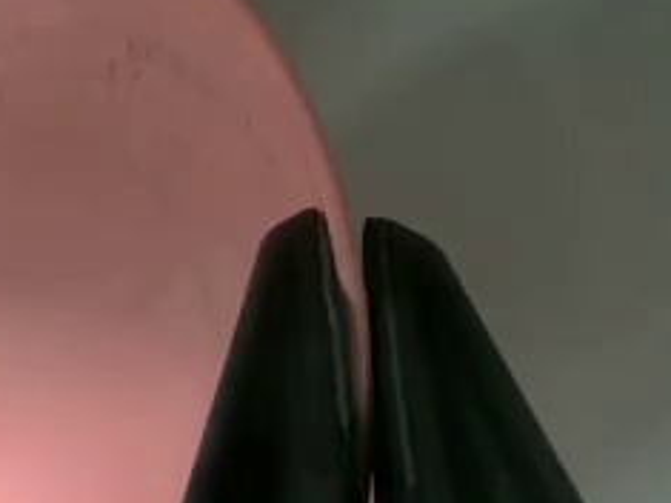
(1) Work out which of point column 35, row 427 and point column 358, row 35 is closer to the camera.
Solution: Going with point column 35, row 427.
(2) please estimate depth for point column 658, row 470
Solution: It's 24cm away.
(3) How far from point column 658, row 470 is point column 669, row 215?
Solution: The distance is about 10cm.
